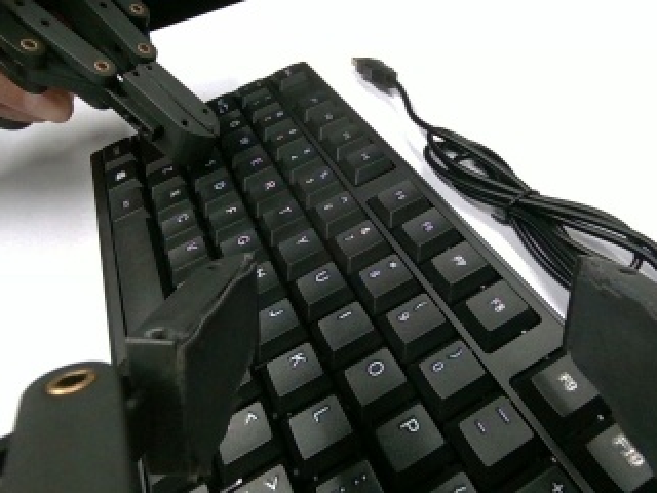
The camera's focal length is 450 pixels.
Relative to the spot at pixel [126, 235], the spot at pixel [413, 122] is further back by 3.8cm.
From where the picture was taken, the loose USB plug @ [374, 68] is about 25.6cm away.
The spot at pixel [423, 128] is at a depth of 20.9cm.
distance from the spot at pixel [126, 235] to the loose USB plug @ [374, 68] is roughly 16.1cm
